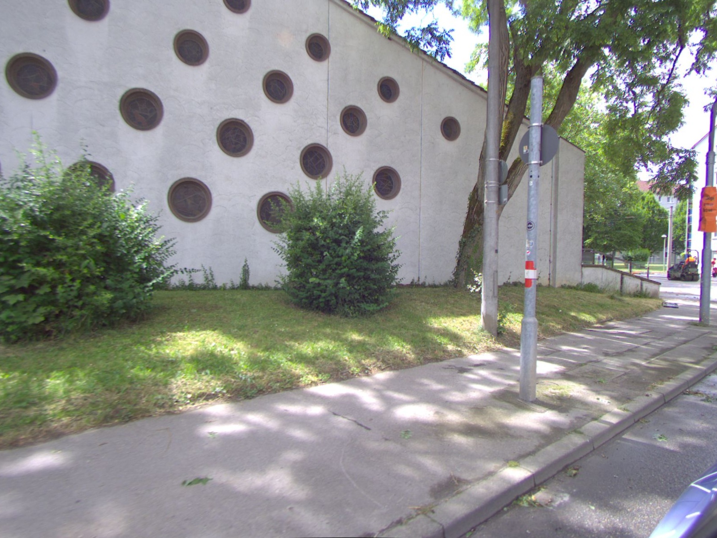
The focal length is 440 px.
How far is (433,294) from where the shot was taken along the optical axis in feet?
32.3

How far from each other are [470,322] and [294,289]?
3.11m

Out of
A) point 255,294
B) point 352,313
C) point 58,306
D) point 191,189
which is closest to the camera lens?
point 58,306

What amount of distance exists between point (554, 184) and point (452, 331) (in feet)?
31.1

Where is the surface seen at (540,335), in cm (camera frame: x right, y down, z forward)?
(327, 115, 809)

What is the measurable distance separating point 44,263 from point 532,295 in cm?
958

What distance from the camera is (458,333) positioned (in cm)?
702

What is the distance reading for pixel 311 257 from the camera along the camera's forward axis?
737 cm

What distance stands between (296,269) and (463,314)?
3159mm

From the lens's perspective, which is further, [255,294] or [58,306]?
[255,294]

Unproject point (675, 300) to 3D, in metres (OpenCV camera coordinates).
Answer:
(11.40, 1.10, 16.29)

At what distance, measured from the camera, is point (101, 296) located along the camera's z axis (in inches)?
188

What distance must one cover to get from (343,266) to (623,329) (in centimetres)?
617

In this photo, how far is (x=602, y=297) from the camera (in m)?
12.7

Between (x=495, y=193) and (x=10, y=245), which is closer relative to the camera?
(x=10, y=245)

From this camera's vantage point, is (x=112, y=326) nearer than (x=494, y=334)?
Yes

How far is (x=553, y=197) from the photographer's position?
1443 cm

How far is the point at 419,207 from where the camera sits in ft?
40.9

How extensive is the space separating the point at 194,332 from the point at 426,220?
8.46 metres

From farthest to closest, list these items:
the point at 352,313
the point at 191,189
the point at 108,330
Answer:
the point at 191,189 → the point at 352,313 → the point at 108,330

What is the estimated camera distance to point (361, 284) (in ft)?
24.4

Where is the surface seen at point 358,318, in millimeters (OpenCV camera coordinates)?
(5, 764, 7104)

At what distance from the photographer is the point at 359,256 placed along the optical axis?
737cm
